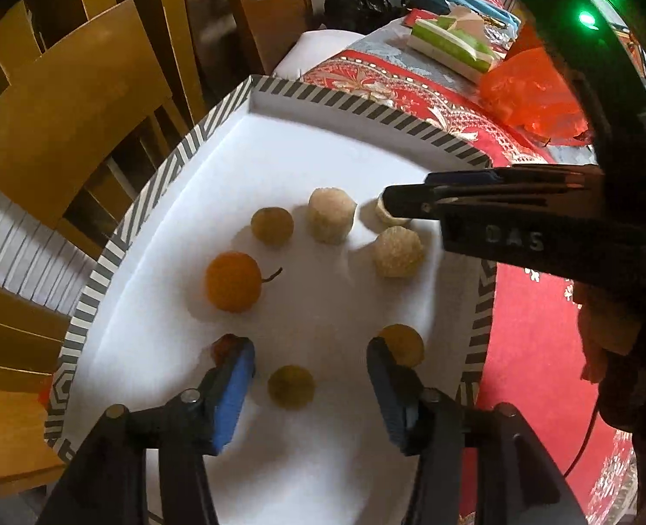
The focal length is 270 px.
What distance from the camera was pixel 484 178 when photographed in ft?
0.435

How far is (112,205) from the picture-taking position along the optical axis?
1.614 ft

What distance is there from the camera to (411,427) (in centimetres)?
6.6

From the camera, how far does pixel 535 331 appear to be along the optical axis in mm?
172

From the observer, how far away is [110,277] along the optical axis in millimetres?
127

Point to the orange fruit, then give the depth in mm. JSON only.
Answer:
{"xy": [233, 281], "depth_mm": 131}

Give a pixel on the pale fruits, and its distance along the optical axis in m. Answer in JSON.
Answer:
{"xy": [330, 213], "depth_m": 0.162}

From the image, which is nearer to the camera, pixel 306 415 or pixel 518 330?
pixel 306 415

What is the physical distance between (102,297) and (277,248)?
121mm

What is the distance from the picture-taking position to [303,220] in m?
0.180

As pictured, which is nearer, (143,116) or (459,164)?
(459,164)

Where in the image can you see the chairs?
[73, 107]

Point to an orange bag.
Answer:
[526, 98]

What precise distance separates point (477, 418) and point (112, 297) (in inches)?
7.96

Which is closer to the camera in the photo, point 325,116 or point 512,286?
point 512,286

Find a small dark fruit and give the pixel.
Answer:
[225, 346]

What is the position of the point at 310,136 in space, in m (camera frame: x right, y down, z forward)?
(-0.010, -0.109, 0.213)

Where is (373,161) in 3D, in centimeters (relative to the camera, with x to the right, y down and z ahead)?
(4.2, -8.5, 20.9)

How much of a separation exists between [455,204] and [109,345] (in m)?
0.208

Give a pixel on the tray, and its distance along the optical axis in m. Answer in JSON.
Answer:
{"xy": [295, 154], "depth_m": 0.203}

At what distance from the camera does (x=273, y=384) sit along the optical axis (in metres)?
0.133

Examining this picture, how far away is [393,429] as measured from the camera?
0.073 m

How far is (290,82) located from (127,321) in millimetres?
226
